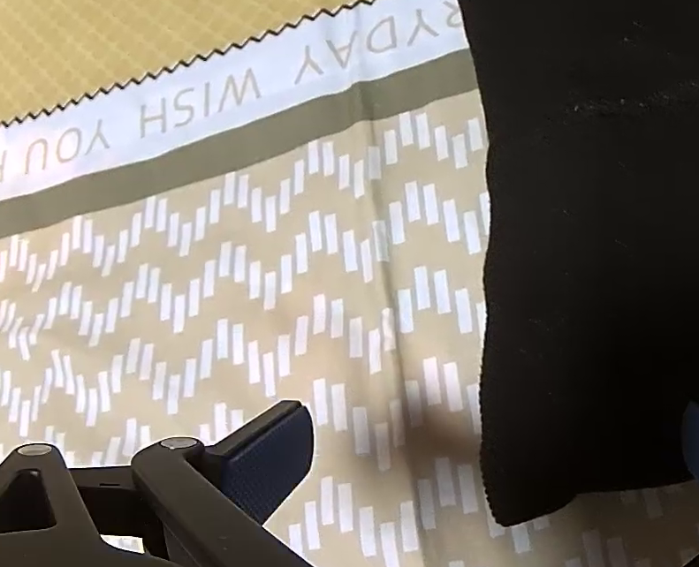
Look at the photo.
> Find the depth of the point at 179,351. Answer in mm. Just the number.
248
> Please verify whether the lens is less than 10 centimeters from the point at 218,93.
no
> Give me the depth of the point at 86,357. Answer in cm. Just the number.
25.9
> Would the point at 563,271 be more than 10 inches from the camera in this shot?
no
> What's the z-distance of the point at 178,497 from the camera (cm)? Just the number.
9.0
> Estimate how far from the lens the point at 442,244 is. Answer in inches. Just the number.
8.7
